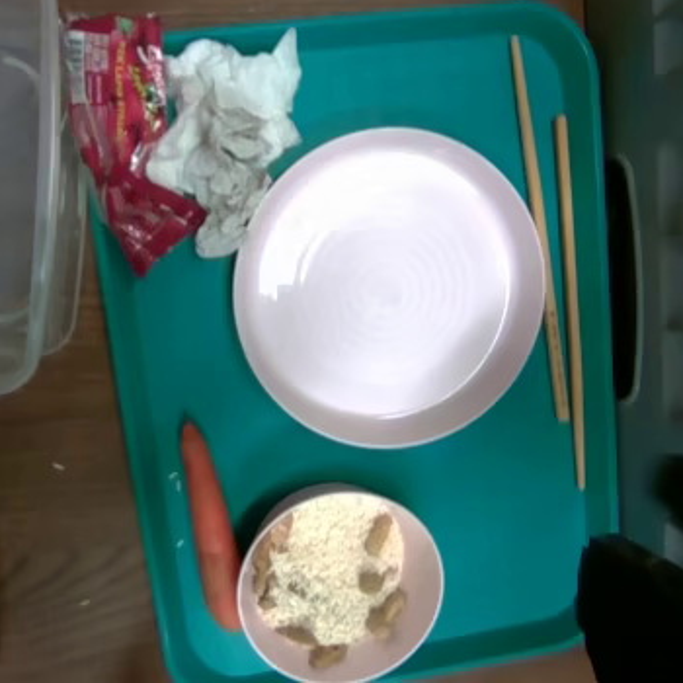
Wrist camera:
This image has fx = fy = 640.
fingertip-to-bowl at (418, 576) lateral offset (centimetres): right by 8.6
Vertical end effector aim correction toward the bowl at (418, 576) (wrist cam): down
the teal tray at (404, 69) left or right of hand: right
